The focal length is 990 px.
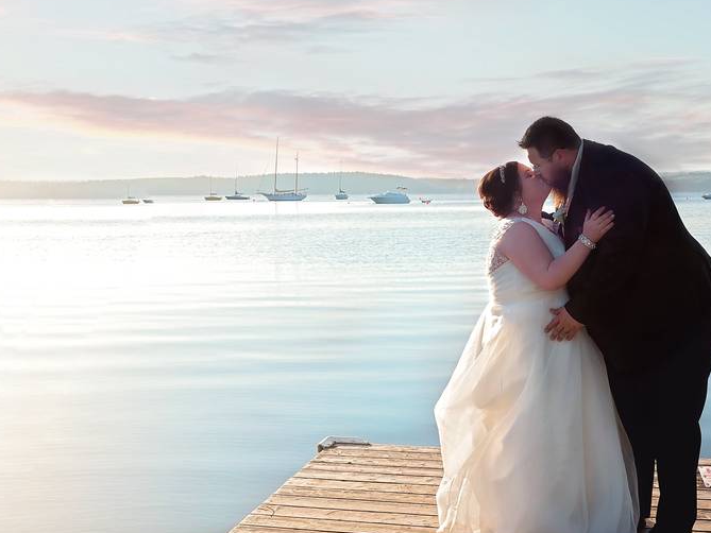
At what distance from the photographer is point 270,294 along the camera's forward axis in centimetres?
2237

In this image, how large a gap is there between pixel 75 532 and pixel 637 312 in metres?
4.39

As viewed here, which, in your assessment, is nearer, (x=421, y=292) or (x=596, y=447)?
(x=596, y=447)

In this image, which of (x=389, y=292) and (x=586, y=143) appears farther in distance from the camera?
(x=389, y=292)

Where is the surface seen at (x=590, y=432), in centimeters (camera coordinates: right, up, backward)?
(114, -80, -480)

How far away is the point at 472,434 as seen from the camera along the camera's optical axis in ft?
16.0

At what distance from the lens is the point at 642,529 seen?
495 centimetres

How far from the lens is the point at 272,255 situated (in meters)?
36.5

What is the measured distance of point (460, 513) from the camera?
484 centimetres

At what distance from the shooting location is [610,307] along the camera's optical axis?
464 centimetres

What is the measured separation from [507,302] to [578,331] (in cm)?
38

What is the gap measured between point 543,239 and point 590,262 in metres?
0.28

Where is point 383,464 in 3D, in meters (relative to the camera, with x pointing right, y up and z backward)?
(0.18, -1.29, -6.44)

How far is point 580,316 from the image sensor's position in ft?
15.2

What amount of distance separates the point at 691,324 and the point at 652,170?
2.48 feet

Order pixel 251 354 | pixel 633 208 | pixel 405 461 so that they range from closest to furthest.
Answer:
1. pixel 633 208
2. pixel 405 461
3. pixel 251 354

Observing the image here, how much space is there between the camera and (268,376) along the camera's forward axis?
1250 centimetres

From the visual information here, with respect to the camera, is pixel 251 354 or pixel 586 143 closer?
pixel 586 143

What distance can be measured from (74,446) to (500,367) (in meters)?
5.91

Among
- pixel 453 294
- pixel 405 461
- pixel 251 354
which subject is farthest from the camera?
pixel 453 294

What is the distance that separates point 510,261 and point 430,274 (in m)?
22.2

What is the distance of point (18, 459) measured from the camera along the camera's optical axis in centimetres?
903

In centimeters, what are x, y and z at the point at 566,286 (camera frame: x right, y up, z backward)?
(102, -9, -477)
